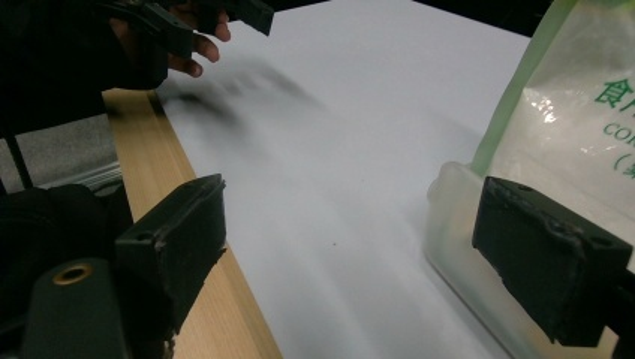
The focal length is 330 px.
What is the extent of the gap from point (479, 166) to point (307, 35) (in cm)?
41.7

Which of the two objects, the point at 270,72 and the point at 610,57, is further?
the point at 270,72

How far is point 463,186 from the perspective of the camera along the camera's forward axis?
140 millimetres

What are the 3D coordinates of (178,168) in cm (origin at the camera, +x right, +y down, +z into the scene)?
(-13.4, -1.2, 31.7)

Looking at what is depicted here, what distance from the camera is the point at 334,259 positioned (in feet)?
0.705

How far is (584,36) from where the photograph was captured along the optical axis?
13.1cm

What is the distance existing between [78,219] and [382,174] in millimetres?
260

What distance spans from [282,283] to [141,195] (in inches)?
6.68

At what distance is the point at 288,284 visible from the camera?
20.3cm

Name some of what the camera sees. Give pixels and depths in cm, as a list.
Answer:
- bag (569, 127): 13.6 cm

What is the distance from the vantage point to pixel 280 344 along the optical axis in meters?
0.178

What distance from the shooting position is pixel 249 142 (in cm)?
31.6

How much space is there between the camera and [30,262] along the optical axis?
0.192 meters

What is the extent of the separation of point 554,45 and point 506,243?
0.108 m

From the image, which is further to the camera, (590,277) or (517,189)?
(517,189)

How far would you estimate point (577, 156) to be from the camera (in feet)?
0.433

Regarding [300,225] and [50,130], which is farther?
[50,130]

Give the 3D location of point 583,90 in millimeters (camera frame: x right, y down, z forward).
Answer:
(112, -38, 135)
